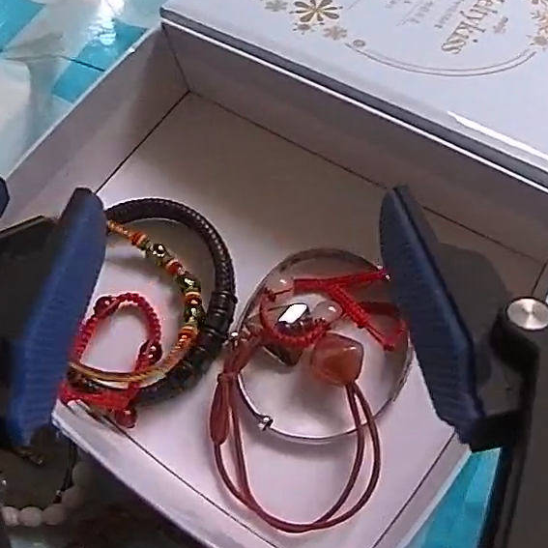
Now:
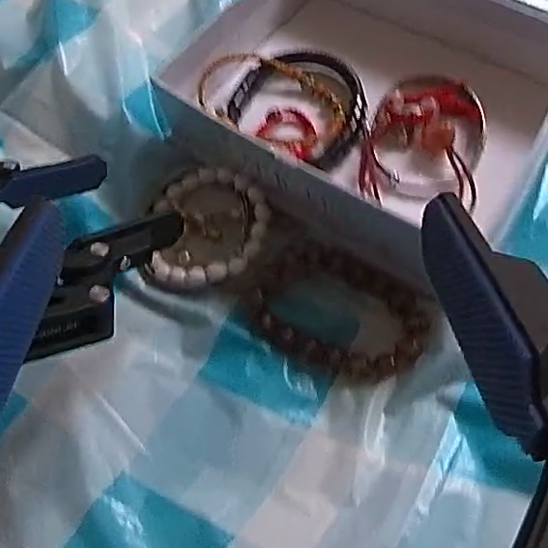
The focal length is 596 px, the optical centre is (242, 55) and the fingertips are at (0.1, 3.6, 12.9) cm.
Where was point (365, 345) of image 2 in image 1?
out of view
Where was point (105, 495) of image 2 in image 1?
out of view
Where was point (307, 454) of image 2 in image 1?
out of view
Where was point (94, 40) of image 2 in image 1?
out of view
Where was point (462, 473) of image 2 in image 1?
out of view
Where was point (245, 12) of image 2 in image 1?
[86, 127]
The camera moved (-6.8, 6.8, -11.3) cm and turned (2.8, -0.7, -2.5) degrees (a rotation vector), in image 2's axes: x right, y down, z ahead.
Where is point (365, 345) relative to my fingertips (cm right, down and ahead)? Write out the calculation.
Same point in image 1: out of view, so can't triangulate
Depth by eye ≈ 23.1 cm
Right of the camera ≈ 5.3 cm
Down from the camera ≈ 12.4 cm
From the fingertips = (right, down, depth) − fingertips = (5.3, 12.4, 23.1) − (0.1, 3.6, 12.9) = (5.2, 8.8, 10.2) cm
Would the fingertips close on that exact spot? no
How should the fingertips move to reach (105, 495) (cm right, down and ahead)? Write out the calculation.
Same point in image 1: out of view, so can't triangulate
Depth by eye ≈ 19.0 cm
Right of the camera ≈ -5.6 cm
Down from the camera ≈ 18.0 cm
From the fingertips = (right, down, depth) − fingertips = (-5.6, 18.0, 19.0) − (0.1, 3.6, 12.9) = (-5.7, 14.4, 6.1) cm
Would the fingertips close on that exact spot? no
